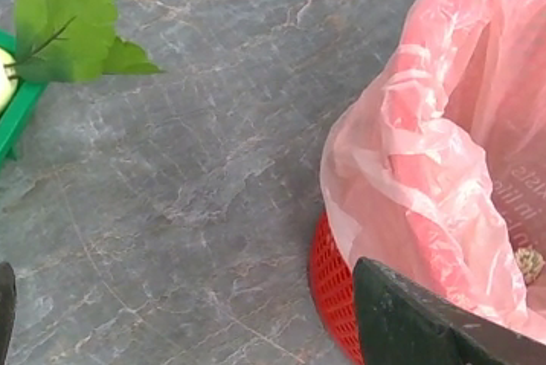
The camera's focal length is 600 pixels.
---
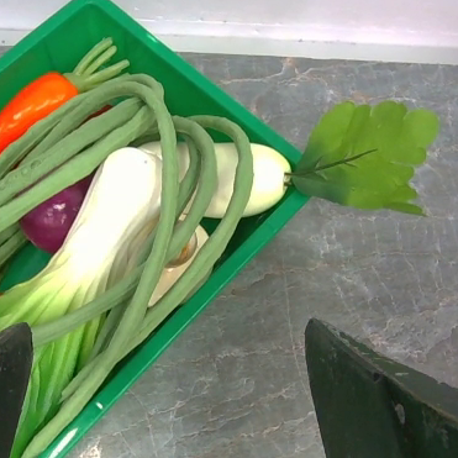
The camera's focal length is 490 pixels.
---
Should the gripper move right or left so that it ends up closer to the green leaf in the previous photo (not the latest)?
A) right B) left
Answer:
B
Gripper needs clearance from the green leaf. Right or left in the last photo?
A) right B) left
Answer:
B
